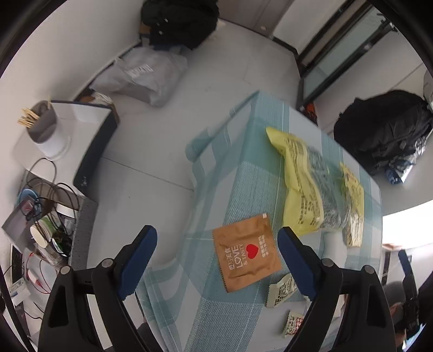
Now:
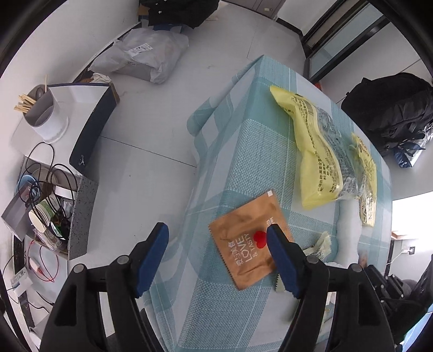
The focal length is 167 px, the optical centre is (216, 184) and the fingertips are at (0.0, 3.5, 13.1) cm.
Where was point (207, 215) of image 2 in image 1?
[207, 242]
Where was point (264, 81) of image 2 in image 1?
[260, 122]
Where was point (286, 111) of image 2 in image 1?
[279, 151]
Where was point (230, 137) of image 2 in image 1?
[227, 175]
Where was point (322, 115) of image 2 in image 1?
[312, 154]
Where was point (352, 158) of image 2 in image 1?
[339, 188]
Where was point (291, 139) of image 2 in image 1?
[281, 176]
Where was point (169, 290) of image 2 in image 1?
[171, 307]
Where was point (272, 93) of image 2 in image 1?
[267, 134]
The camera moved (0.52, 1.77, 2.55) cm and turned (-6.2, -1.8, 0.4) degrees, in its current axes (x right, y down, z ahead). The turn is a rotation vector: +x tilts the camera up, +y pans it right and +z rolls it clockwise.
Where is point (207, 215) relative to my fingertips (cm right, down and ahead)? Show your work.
In image 1: (207, 242)
Lens distortion: too large to triangulate
Estimated depth ≈ 14.8 cm
Right of the camera = (x - centre x) × depth / focal length = (207 - 216) × 14.8 / 167 = -0.8 cm
Down from the camera = (y - centre y) × depth / focal length = (215 - 184) × 14.8 / 167 = 2.7 cm
From the fingertips = (right, down, depth) - fingertips = (-0.8, 2.7, 14.8) - (0.0, 3.5, 13.1) = (-0.8, -0.8, 1.7) cm
Between the fingers? no
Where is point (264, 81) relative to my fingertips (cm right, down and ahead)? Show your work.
In image 1: (260, 122)
Lens distortion: too large to triangulate
Estimated depth ≈ 16.2 cm
Right of the camera ≈ 5.7 cm
Down from the camera ≈ -12.0 cm
From the fingertips = (right, down, depth) - fingertips = (5.7, -12.0, 16.2) - (0.0, 3.5, 13.1) = (5.7, -15.5, 3.1) cm
Between the fingers? no
